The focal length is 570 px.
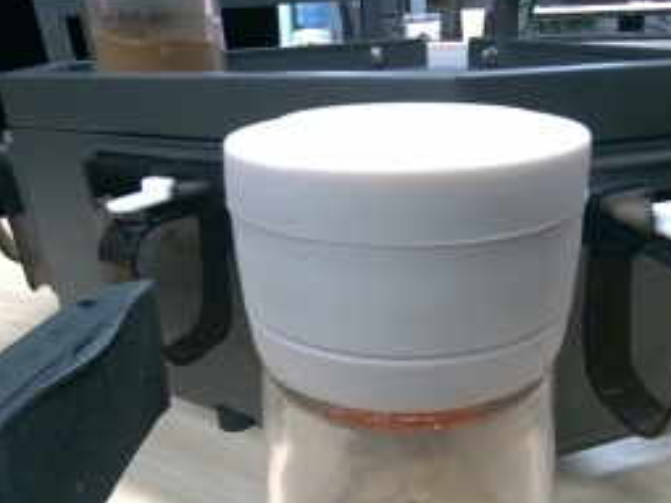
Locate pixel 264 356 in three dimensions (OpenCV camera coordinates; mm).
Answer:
(-10, 15, 80)

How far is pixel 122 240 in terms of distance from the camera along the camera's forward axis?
0.164m

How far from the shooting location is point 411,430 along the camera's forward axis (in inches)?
3.08

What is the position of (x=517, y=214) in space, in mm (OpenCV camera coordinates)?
(22, -4, 66)

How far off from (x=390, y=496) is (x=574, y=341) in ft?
0.337

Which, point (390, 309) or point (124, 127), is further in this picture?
point (124, 127)

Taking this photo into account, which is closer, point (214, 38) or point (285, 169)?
point (285, 169)

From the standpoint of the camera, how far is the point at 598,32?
1.970 m

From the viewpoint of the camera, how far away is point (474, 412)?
7.8 centimetres

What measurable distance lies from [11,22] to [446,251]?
1.724 m

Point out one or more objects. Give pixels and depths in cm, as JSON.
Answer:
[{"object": "jar", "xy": [411, 248], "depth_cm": 6.7}]

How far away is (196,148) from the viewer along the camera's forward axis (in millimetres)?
181

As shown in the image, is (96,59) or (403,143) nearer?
(403,143)

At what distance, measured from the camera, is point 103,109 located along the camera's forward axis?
0.653 ft

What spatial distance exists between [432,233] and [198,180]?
124mm

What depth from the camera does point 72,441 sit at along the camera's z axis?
71 millimetres

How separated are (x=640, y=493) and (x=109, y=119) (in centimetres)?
22.2

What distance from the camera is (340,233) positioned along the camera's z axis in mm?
68
